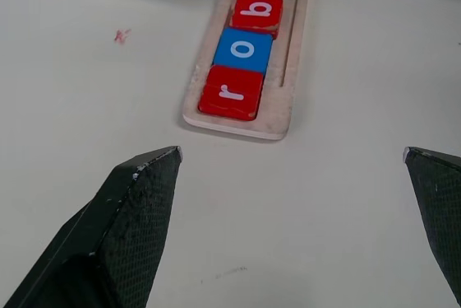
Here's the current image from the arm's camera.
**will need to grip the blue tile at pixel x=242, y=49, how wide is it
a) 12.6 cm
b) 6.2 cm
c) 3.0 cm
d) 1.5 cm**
c

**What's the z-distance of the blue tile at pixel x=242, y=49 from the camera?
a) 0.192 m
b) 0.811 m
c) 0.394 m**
a

